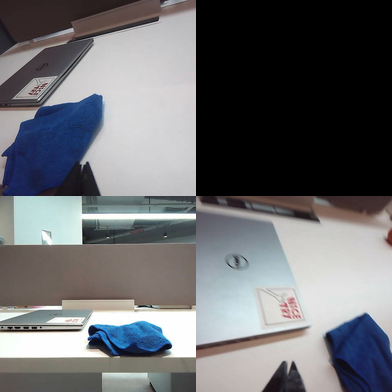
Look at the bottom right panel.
whats the distance gripper tips -> the laptop located at <221, 277>
Answer: About 11.3 inches
distance gripper fingertips→the rag located at <366, 355>?
Answer: About 11.8 inches
